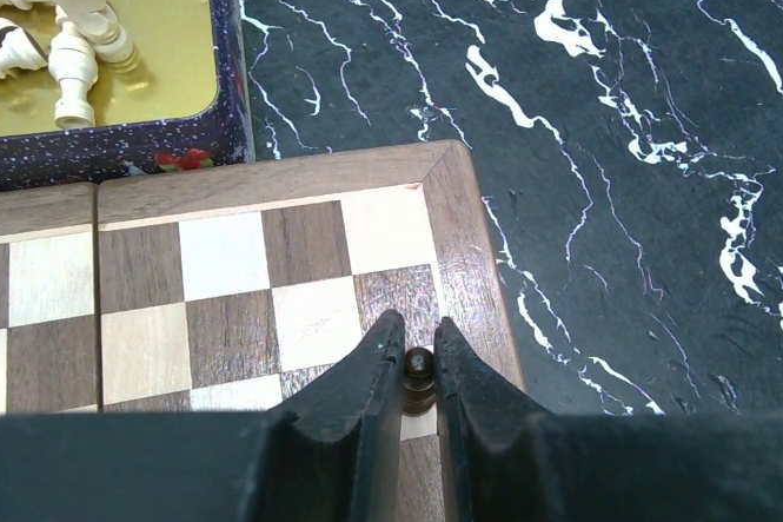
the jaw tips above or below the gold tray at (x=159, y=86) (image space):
below
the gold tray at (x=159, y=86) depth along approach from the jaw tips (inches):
4.9
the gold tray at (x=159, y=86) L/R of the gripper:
left
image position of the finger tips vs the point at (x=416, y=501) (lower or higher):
higher
